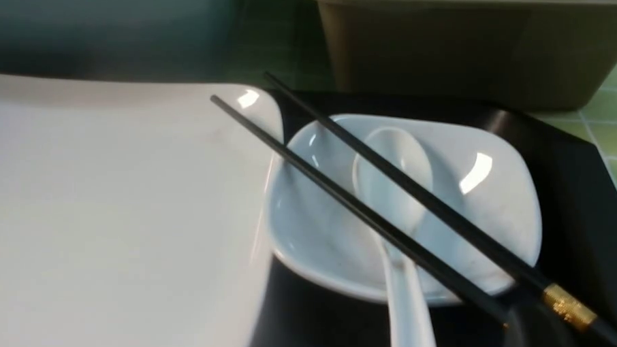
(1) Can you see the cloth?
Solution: no
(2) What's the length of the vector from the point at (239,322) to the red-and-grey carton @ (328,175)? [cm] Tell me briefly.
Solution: I can't see the red-and-grey carton here.
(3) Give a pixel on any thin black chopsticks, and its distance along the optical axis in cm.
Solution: (440,205), 27.4 centimetres
